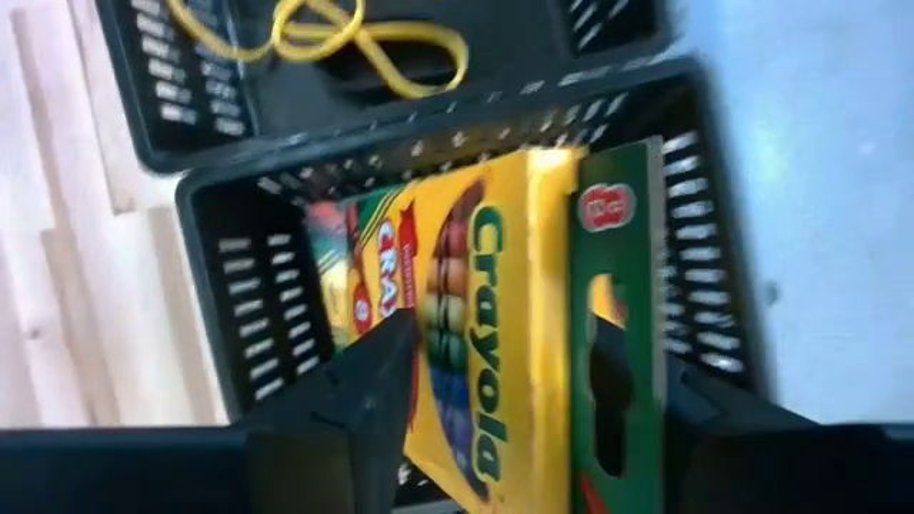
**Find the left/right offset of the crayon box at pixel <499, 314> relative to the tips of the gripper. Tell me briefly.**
Looks like 3 millimeters to the left.

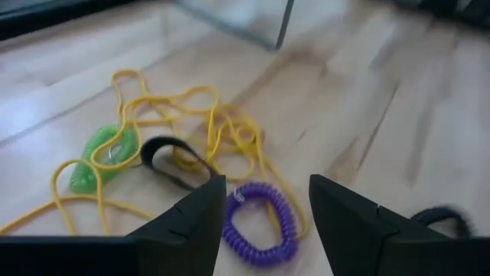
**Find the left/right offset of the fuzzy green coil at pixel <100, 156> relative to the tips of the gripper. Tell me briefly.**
Looks like 111 millimeters to the left.

